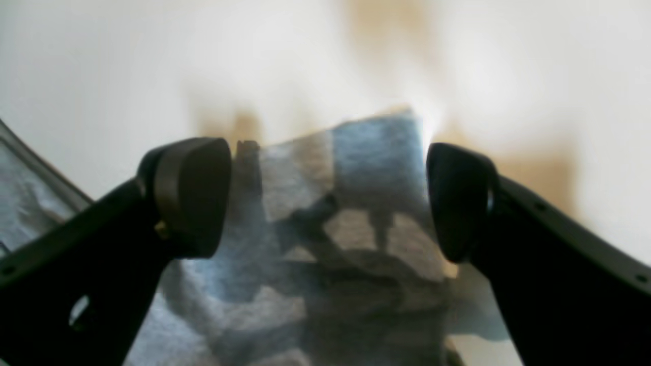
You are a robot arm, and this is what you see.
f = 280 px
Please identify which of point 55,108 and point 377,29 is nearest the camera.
point 377,29
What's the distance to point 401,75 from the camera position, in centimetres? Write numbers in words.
eleven centimetres
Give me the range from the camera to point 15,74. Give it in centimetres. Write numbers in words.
seventeen centimetres
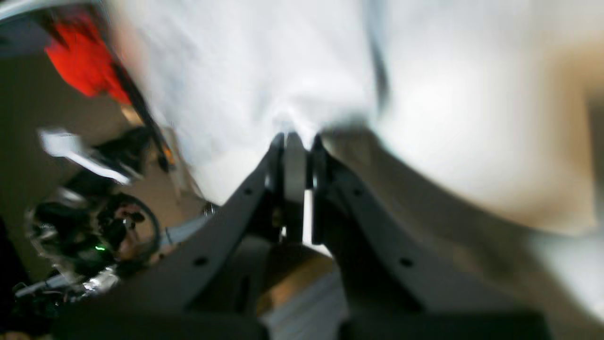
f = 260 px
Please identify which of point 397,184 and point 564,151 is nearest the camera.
point 564,151
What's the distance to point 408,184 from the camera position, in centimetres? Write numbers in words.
eleven centimetres
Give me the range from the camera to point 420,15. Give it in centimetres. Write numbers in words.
eight centimetres
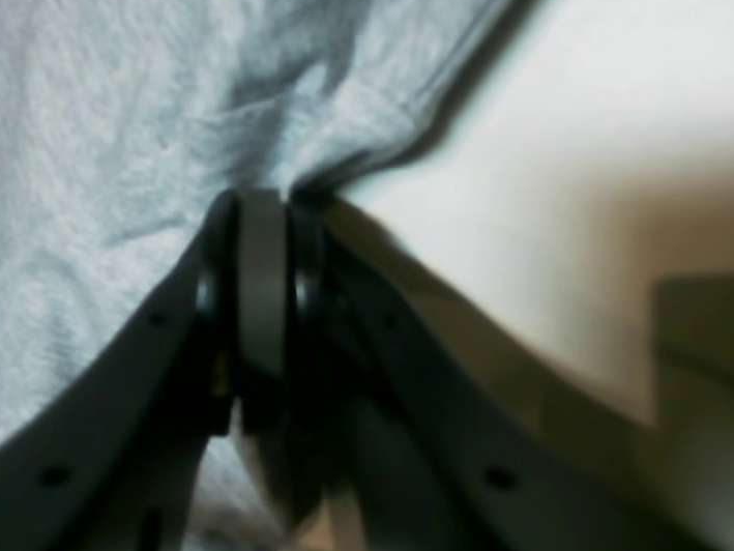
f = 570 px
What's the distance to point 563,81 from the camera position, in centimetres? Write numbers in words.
ten centimetres
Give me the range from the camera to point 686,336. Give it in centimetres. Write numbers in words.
ten centimetres
